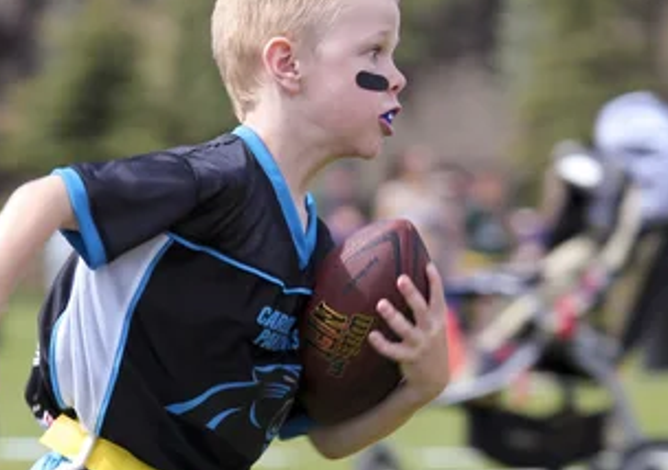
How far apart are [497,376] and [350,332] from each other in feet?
46.0

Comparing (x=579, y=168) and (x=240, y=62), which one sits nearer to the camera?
(x=240, y=62)

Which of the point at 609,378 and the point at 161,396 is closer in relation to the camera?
the point at 161,396

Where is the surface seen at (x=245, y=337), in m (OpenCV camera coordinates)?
(-0.16, 0.19, 8.23)

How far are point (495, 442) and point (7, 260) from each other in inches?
592

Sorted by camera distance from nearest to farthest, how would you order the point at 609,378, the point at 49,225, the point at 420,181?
the point at 49,225, the point at 609,378, the point at 420,181

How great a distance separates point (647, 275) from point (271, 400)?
1472 centimetres

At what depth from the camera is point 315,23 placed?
27.3 feet

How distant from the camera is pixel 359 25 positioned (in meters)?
8.37

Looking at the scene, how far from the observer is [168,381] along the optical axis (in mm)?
8194

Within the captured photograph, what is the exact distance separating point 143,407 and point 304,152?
0.61m

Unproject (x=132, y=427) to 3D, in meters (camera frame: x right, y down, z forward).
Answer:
(-0.37, 0.35, 8.18)

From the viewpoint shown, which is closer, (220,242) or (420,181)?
(220,242)

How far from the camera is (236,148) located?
824cm

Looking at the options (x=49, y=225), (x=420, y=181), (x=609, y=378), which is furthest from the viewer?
(x=420, y=181)

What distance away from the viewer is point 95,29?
262 feet

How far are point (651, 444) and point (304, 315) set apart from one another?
13.7 m

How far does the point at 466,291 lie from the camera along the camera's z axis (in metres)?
22.0

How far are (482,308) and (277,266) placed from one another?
35.4m

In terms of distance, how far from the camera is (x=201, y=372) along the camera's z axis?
8.19 m

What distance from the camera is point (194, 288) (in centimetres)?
813

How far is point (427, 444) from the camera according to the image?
32.3 m

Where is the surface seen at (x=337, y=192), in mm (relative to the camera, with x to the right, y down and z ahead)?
(34, -440, 46168)
